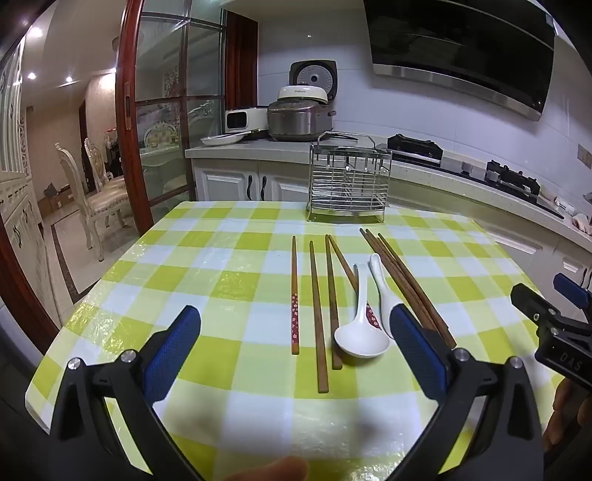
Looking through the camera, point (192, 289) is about 279 millimetres away.
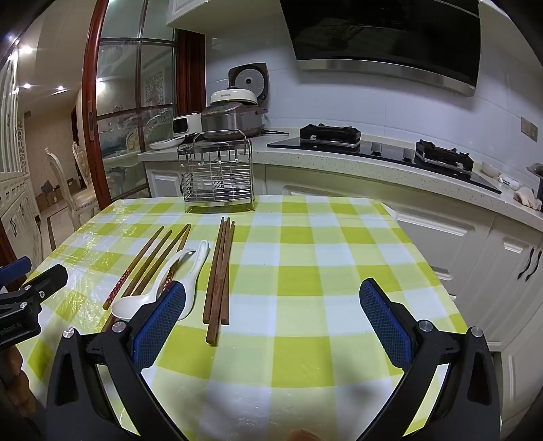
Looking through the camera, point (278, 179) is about 633 millimetres away.
